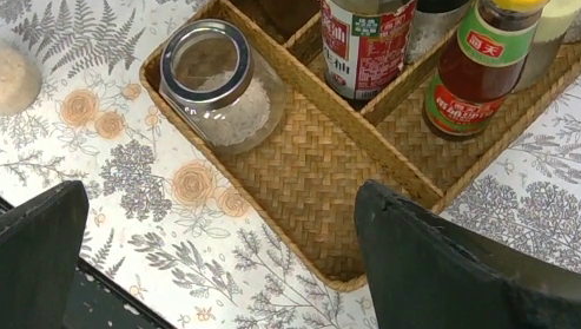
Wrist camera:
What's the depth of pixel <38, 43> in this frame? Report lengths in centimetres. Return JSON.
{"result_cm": 51}
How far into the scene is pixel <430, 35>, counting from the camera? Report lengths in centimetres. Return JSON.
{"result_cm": 39}
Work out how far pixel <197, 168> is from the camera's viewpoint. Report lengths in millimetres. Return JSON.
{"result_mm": 455}
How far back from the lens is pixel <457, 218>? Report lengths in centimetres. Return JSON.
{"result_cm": 43}
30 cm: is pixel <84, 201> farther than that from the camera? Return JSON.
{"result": false}
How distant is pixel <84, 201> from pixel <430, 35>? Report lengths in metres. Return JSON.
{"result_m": 0.32}
